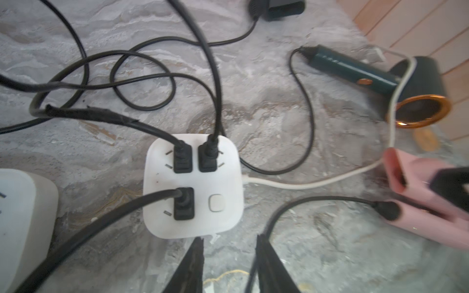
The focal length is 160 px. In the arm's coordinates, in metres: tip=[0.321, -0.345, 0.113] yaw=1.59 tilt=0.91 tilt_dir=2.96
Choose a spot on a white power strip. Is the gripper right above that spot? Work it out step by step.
White power strip: pixel (193, 185)
Where the gripper would land: (213, 236)
Error right in the image: about -0.022 m
Error up in the image: about 0.042 m
Image right, in the arm's axes = (cos(yaw), sin(yaw)) = (cos(1.59), sin(1.59)) = (-0.019, 1.000)
Image up, in the arm's axes = (-sin(yaw), cos(yaw)) = (-1.000, -0.019)
Move = error right * image right + error up * image up = -0.022 * (-0.019, 1.000) + 0.042 * (-1.000, -0.019) = (-0.042, -0.023) m
Target = tip + move = (0.321, -0.345) + (-0.042, -0.023) = (0.279, -0.368) m
Distance to move = sqrt((-0.042)^2 + (-0.023)^2) = 0.048 m
Lined up (within 0.02 m)? 0.048 >= 0.02, so no
